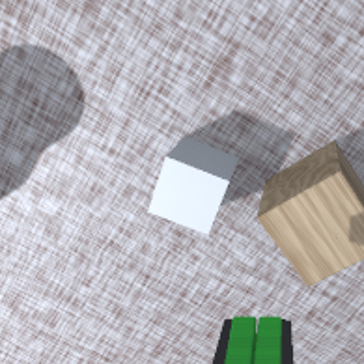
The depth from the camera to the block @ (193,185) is 16.7 centimeters.
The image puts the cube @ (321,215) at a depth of 14.6 centimeters.
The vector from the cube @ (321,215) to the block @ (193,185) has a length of 5.1 centimeters.
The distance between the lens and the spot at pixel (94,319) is 24.4 centimeters.
